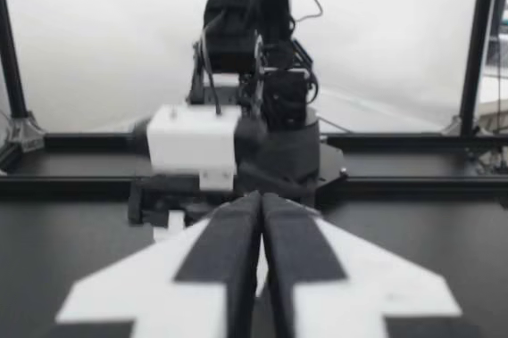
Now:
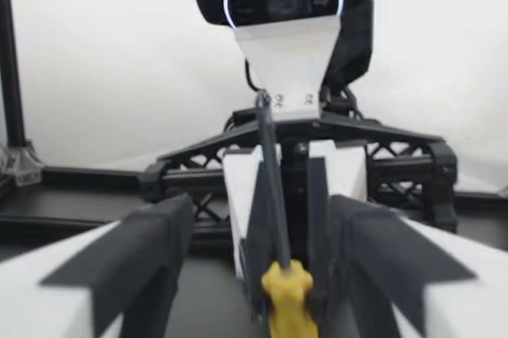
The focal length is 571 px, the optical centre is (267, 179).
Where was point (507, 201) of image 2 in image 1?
[448, 139]
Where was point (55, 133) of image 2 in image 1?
[51, 103]
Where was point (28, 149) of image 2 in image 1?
[29, 119]
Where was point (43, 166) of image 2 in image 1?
[44, 133]
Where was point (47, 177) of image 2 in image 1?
[49, 142]
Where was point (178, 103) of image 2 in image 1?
[158, 69]
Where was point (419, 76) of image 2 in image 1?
[368, 34]
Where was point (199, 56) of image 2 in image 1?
[174, 27]
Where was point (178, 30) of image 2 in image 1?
[154, 5]
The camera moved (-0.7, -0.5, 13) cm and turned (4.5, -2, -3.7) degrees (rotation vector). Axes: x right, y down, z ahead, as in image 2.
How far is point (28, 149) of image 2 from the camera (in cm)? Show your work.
Same point in image 1: (29, 119)
Lens distortion: small
With the camera's turn undone = (29, 119) rotated by (-4.5, 2, 3.7) degrees = (56, 150)
Disparity in x = 56 − 28 = 28 px
Pixels from centre = 56 − 267 = -211 px
Depth = (focal length × move right − pixels from centre × move ahead) / disparity = (571 × (-0.7) − (-211) × 13) / 28 = (-399.7 − (-2743)) / 28 = 2343.3 / 28 = 83.7 cm
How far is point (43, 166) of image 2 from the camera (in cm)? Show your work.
Same point in image 1: (44, 133)
Lens distortion: small
With the camera's turn undone = (44, 133) rotated by (-4.5, 2, 3.7) degrees = (69, 165)
Disparity in x = 69 − 43 = 26 px
Pixels from centre = 69 − 267 = -198 px
Depth = (focal length × move right − pixels from centre × move ahead) / disparity = (571 × (-0.7) − (-198) × 13) / 26 = (-399.7 − (-2574)) / 26 = 2174.3 / 26 = 83.6 cm
